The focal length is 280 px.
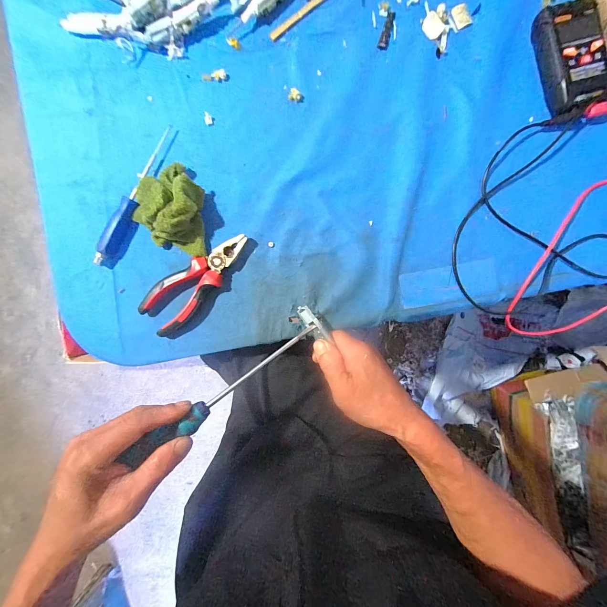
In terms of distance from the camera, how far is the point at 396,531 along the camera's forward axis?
311 millimetres

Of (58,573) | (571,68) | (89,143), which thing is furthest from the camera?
(89,143)

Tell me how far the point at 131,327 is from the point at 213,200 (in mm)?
193

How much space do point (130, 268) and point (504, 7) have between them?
54.6 cm

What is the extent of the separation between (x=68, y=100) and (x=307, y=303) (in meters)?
0.405

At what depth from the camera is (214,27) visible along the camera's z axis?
342 millimetres

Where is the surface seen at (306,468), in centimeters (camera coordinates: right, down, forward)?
(0.4, 21.7, 36.3)

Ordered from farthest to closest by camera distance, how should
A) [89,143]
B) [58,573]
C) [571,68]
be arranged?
1. [89,143]
2. [571,68]
3. [58,573]

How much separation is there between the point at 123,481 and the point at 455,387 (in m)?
0.866

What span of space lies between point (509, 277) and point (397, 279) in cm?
12.9

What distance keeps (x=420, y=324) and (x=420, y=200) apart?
2.182 feet

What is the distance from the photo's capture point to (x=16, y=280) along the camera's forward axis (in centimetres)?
105.3

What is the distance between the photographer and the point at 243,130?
0.349 meters

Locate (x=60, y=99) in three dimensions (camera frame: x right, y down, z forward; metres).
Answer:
(-0.313, -0.263, 0.356)

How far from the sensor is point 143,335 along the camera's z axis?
1.158 feet

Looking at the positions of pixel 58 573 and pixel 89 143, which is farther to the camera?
pixel 89 143

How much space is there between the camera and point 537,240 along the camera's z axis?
0.315 m

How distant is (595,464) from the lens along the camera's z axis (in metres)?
0.600

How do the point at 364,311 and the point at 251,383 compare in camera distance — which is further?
the point at 251,383

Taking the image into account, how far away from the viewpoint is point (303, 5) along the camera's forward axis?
1.107ft

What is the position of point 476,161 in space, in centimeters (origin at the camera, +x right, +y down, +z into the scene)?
(20.3, -16.8, 32.5)

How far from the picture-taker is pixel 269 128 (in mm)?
344

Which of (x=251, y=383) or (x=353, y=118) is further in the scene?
(x=251, y=383)
